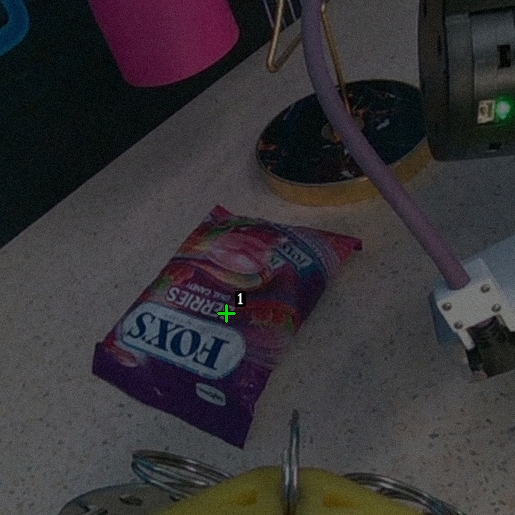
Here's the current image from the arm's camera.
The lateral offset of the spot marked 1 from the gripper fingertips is 4 centimetres to the left.
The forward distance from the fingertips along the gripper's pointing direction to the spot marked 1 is 26 centimetres.
